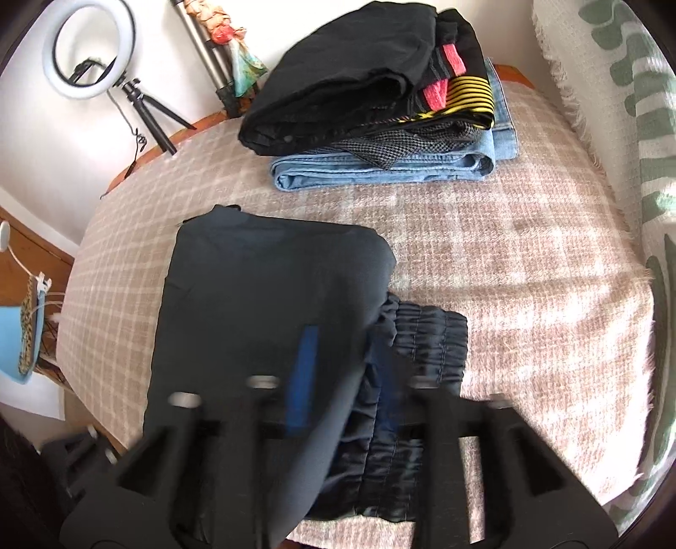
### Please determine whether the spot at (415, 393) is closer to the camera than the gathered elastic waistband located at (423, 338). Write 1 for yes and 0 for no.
1

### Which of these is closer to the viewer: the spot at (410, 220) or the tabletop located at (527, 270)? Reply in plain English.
The tabletop located at (527, 270) is in front.

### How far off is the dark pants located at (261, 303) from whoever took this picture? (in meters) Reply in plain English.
The dark pants located at (261, 303) sits about 0.176 m away.

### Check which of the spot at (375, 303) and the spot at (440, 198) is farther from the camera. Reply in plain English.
It would be the spot at (440, 198).

